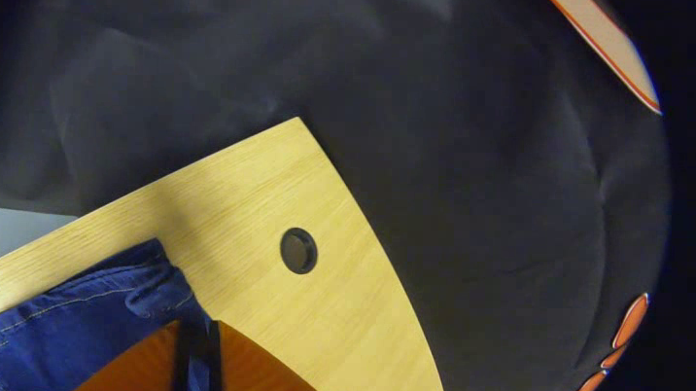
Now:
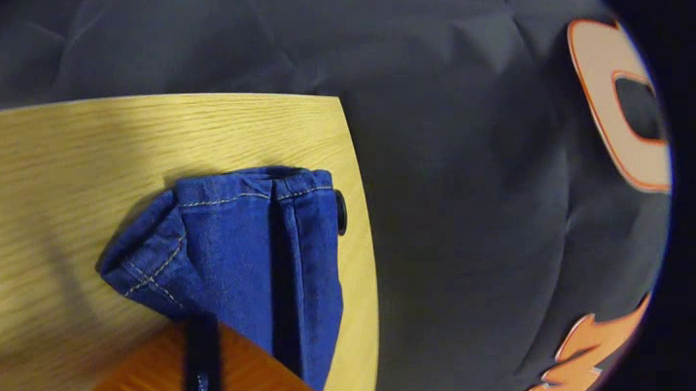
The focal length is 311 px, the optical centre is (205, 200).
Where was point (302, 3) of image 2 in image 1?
[212, 38]
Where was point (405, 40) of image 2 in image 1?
[321, 29]
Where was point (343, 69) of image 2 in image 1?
[289, 86]
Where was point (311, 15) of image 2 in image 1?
[226, 46]
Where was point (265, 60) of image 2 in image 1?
[216, 103]
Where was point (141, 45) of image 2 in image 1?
[116, 124]
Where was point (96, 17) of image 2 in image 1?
[71, 113]
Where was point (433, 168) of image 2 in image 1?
[416, 163]
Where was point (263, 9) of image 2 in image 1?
[185, 59]
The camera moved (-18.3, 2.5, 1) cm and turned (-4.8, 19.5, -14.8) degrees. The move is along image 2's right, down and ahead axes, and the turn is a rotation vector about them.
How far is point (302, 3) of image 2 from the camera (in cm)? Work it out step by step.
In image 1: (212, 38)
Lens distortion: too large to triangulate
Depth: about 34.3 cm
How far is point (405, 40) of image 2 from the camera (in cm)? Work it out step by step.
In image 1: (321, 29)
Lens distortion: too large to triangulate
Depth: about 30.4 cm
